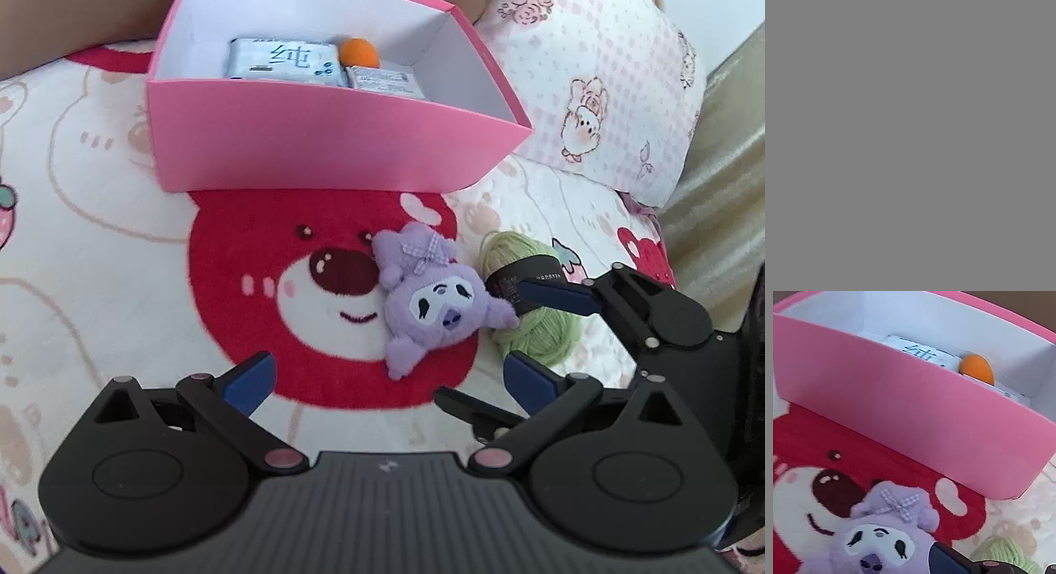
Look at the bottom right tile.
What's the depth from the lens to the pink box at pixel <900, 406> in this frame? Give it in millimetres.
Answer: approximately 270 millimetres
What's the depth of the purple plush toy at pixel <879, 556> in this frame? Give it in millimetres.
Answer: approximately 189 millimetres
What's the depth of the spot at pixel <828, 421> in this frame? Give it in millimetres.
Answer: approximately 319 millimetres
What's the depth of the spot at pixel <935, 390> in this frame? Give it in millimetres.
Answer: approximately 245 millimetres
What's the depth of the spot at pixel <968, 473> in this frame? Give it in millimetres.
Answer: approximately 288 millimetres
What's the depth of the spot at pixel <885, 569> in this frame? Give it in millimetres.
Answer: approximately 185 millimetres
